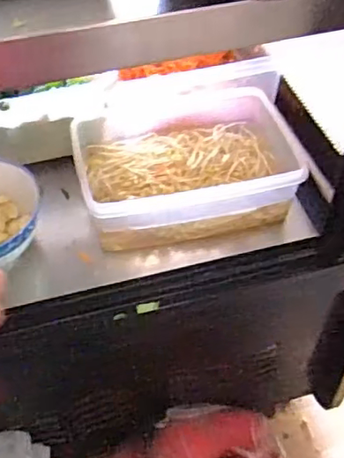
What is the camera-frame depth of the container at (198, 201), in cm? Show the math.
Edge pixels: (81, 192), (301, 148)
Physical size across the view ≈ 24.4 cm
Apparent size = √((301 − 81)² + (192 − 148)²) = 224 px
Focal length ≈ 580 px
Depth = focal length × physical size / apparent size = 580 × 24.4 / 224 = 63.2 cm
